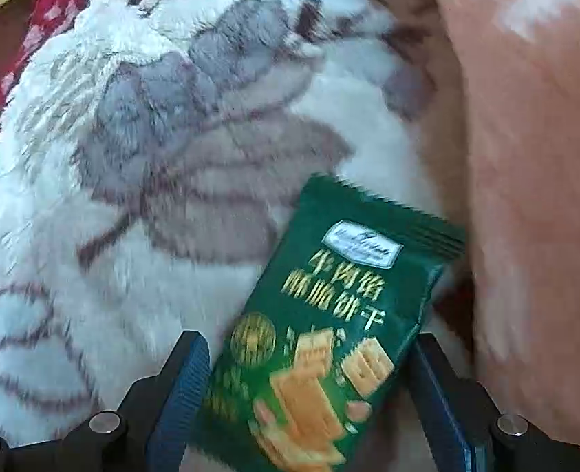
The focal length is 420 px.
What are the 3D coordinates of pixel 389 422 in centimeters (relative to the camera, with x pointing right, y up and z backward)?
(2.9, -5.4, -11.3)

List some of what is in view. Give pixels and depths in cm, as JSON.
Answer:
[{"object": "dark green cracker packet", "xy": [346, 302], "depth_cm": 11.6}]

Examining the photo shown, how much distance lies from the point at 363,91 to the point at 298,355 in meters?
0.102

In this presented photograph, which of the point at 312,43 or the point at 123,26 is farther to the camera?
the point at 123,26

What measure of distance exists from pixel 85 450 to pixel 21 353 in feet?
0.363

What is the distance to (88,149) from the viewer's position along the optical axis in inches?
6.97

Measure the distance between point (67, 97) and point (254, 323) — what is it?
16.7cm

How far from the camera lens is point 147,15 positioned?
0.207 meters

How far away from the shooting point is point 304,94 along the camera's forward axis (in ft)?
0.539

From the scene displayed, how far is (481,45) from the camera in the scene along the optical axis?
115mm

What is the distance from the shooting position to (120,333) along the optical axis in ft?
0.454

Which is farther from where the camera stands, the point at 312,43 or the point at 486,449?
the point at 312,43

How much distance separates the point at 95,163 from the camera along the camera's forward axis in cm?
17.2

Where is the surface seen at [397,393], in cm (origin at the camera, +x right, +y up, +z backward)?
(3.1, -4.6, -11.5)

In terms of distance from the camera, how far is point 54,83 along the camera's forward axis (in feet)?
0.695

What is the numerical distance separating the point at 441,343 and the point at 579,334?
0.142 feet

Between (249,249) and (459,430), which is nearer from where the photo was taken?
(459,430)

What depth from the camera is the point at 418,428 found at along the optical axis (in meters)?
0.110
